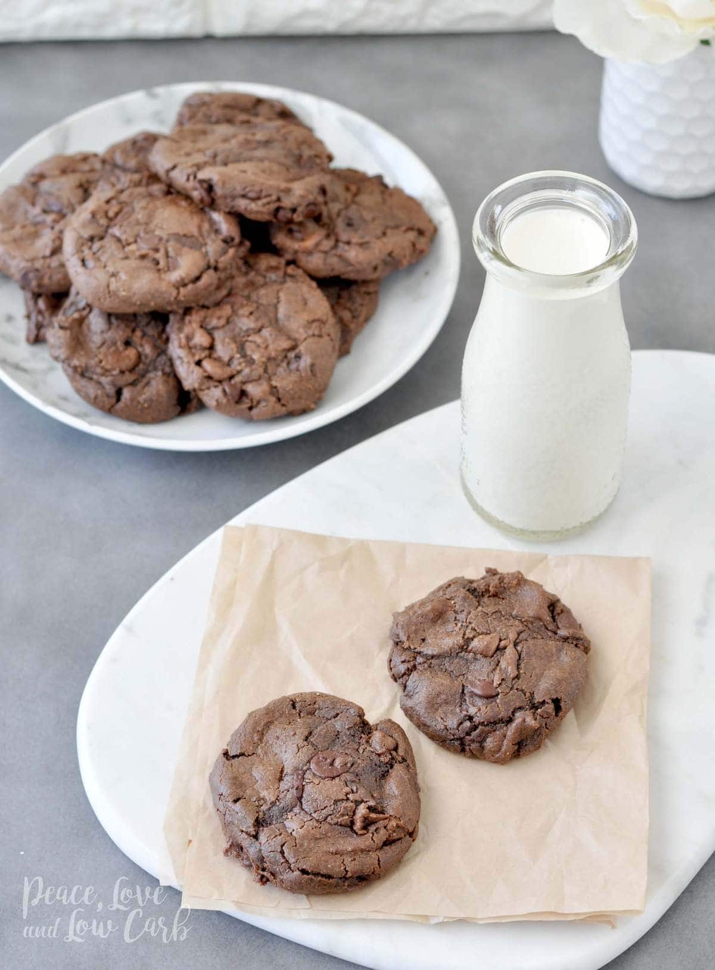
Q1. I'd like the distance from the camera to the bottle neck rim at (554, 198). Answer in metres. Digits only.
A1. 0.549

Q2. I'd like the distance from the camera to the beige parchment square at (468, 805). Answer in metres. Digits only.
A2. 0.545

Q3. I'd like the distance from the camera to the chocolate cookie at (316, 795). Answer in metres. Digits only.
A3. 0.534

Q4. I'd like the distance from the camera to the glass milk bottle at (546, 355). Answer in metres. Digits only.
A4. 0.548

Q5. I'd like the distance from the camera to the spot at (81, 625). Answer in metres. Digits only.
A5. 0.654

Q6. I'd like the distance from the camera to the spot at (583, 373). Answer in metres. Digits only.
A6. 0.555

